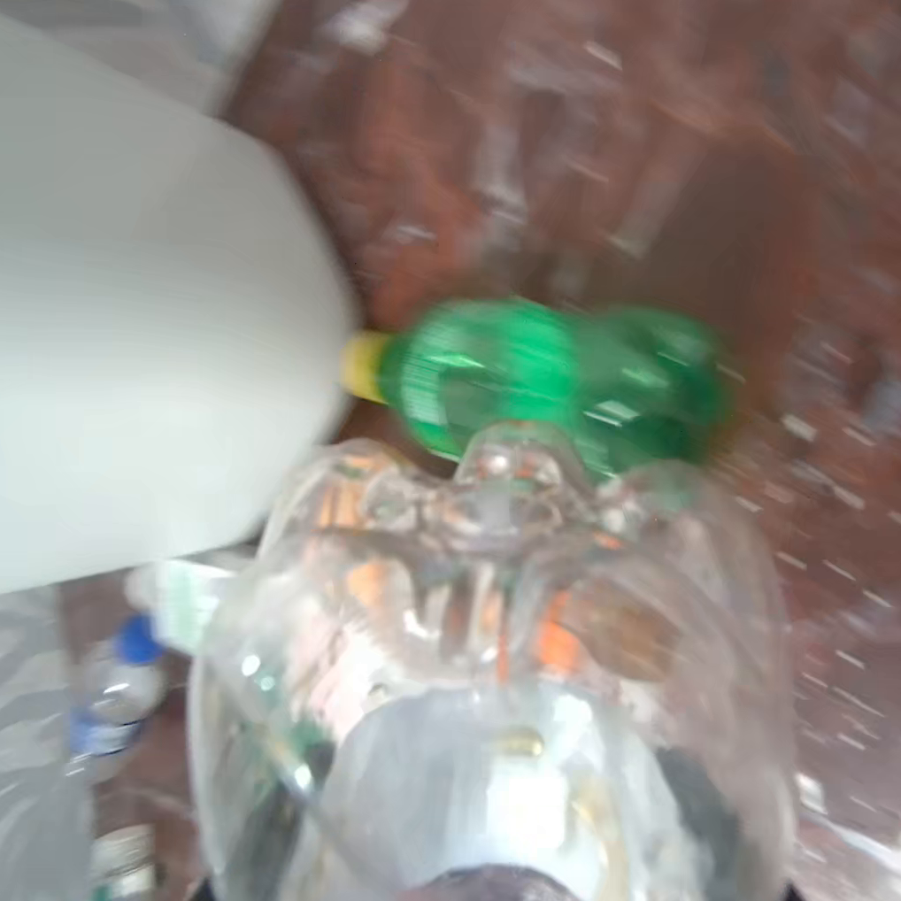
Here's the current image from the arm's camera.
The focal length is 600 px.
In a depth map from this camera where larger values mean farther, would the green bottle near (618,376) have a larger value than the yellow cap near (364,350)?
No

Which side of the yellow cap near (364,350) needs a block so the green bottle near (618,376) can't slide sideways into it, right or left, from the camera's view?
Right

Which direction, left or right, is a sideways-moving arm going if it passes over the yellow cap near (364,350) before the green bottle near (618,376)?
Right

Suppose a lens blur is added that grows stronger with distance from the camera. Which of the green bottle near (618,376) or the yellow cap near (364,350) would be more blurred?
The yellow cap

